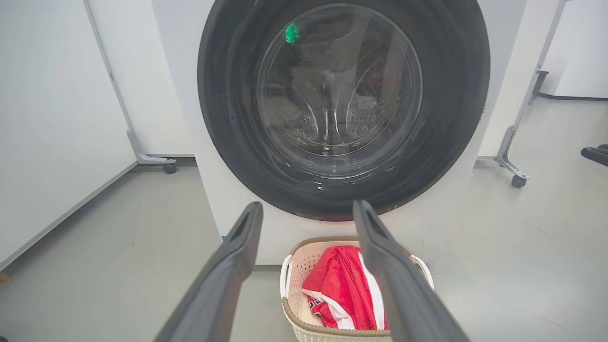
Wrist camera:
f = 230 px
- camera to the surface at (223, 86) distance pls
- 15.8 inches from the camera.
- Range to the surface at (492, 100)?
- Roughly 16.0 inches from the viewpoint.
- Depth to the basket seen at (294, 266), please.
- 20.6 inches or so.
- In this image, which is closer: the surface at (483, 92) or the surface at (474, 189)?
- The surface at (483, 92), it seems.
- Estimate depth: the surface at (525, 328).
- Depth: 22.4 inches.
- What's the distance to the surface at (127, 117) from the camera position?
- Estimated at 40.4 inches.
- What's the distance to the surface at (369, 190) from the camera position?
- Its depth is about 18.7 inches.
